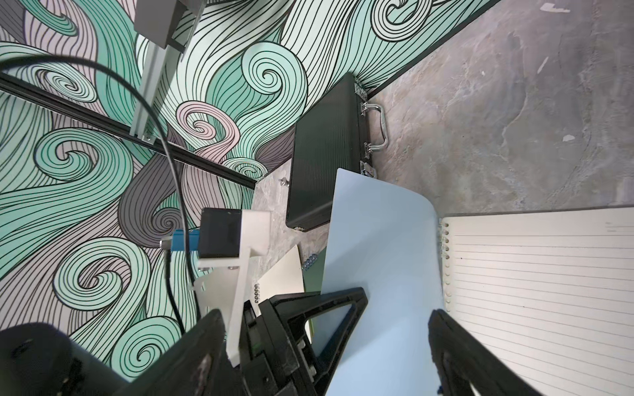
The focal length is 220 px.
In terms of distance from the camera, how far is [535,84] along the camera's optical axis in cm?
27.8

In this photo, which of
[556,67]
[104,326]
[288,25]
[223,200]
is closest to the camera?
[556,67]

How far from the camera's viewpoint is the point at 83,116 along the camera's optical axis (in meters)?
0.581

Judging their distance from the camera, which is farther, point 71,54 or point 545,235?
point 71,54

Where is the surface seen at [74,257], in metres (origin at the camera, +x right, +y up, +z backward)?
(-0.586, -0.137, -0.525)

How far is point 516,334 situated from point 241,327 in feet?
0.848

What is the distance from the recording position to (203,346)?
0.082 m

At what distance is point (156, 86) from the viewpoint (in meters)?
0.503

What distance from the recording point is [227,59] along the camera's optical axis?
48.3cm

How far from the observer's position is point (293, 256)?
0.524 m

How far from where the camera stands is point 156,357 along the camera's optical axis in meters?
0.586

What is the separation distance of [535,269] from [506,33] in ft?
1.031

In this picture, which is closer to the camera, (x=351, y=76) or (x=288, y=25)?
(x=288, y=25)

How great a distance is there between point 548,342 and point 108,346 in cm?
82.2

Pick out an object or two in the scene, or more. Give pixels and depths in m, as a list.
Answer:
- page [531, 291]: 0.220 m

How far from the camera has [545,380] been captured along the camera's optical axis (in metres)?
0.196

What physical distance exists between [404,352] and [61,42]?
77.9cm

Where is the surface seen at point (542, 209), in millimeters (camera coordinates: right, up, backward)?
(232, -13, -234)
